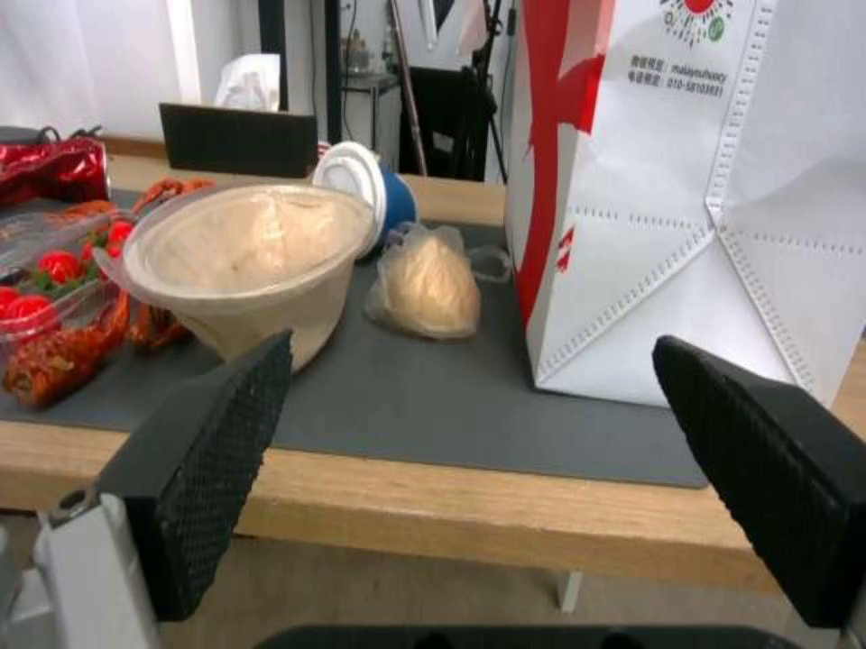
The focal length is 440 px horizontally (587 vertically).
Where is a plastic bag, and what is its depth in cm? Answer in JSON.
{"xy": [425, 294], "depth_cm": 33.4}
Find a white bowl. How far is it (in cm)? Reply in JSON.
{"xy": [251, 262], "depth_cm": 35.2}
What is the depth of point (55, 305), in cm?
27.0
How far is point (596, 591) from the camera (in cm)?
109.5
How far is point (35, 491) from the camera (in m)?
0.217
